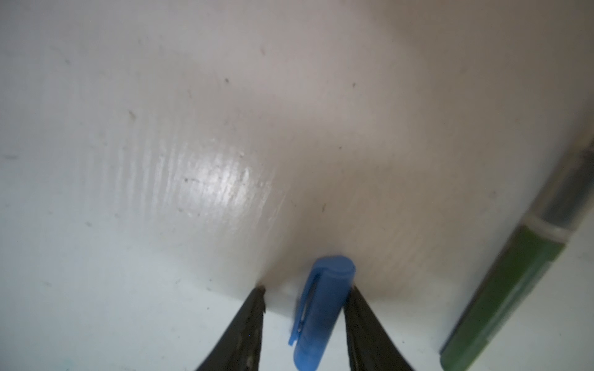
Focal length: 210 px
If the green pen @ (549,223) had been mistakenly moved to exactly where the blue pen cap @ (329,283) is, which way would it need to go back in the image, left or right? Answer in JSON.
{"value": "right"}
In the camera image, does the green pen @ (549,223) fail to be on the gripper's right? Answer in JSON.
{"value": "no"}
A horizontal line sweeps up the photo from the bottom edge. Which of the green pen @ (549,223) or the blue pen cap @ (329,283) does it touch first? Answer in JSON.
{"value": "the blue pen cap"}
